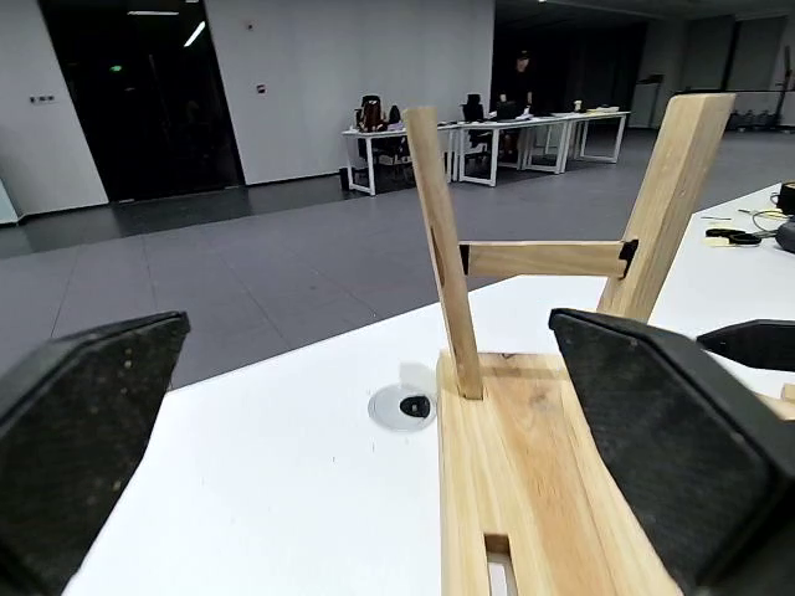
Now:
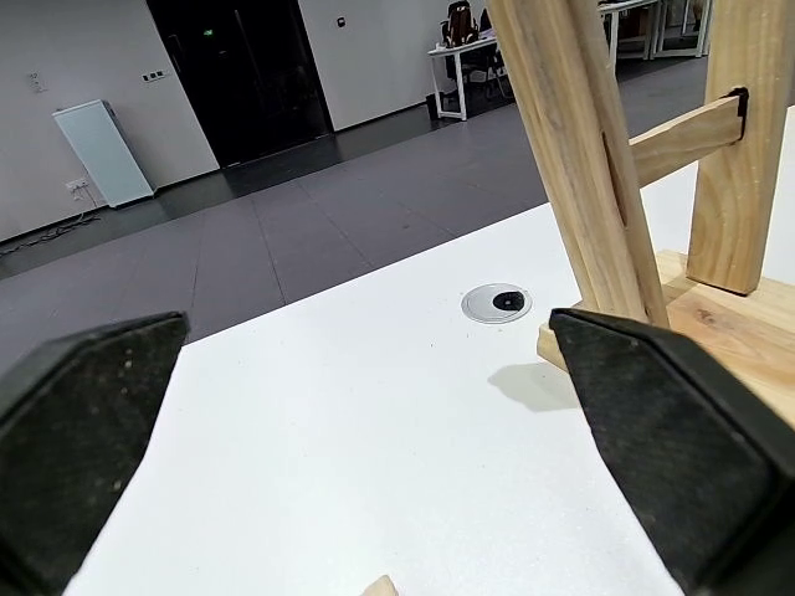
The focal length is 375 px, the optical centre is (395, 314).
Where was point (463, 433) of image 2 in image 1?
[366, 578]
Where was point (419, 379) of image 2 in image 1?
[318, 502]
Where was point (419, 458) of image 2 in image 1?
out of view
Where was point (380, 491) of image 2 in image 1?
out of view
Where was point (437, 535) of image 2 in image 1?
out of view
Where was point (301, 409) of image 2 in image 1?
[167, 546]
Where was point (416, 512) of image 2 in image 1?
out of view
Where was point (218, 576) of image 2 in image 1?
out of view
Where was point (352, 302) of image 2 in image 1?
[247, 394]
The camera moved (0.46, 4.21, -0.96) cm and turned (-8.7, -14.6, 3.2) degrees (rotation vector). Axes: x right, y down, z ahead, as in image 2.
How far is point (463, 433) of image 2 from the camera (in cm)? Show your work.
Match in image 1: (366, 578)
Lens distortion: small
Corrected for the turn = (366, 578) rotated by (8.7, 14.6, -3.2) degrees = (473, 502)
Shift in y = 502 - 433 = 69 px
Pixels from centre = 502 - 314 = 188 px
Depth = (focal length · move down - pixels from centre · move ahead) / shift = (375 · 4.21 - 188 · (-0.96)) / 69 = (1578.75 - (-180.48)) / 69 = 1759.23 / 69 = 25.5 cm
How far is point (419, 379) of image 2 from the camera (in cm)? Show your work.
Match in image 1: (318, 502)
Lens distortion: small
Corrected for the turn = (318, 502) rotated by (8.7, 14.6, -3.2) degrees = (425, 434)
Shift in y = 434 - 379 = 55 px
Pixels from centre = 434 - 314 = 120 px
Depth = (focal length · move down - pixels from centre · move ahead) / shift = (375 · 4.21 - 120 · (-0.96)) / 55 = (1578.75 - (-115.2)) / 55 = 1693.95 / 55 = 30.8 cm
